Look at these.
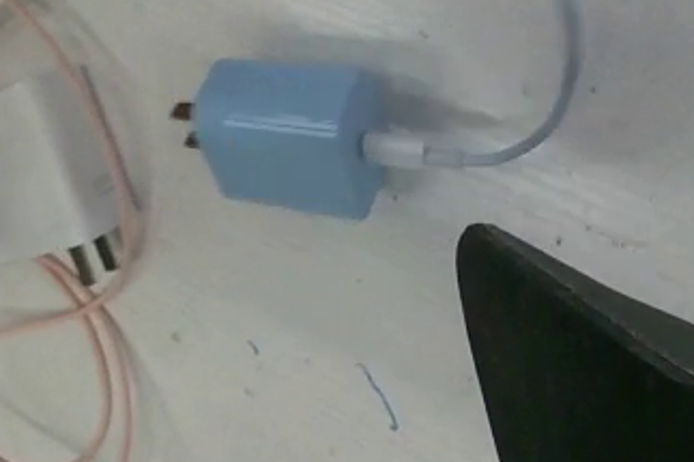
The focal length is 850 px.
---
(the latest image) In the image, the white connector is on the left.
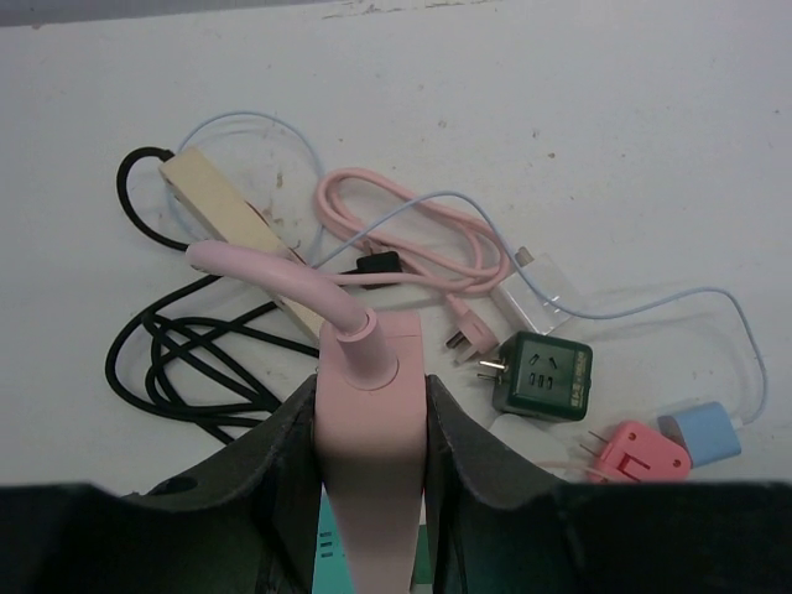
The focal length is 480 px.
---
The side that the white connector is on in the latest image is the right.
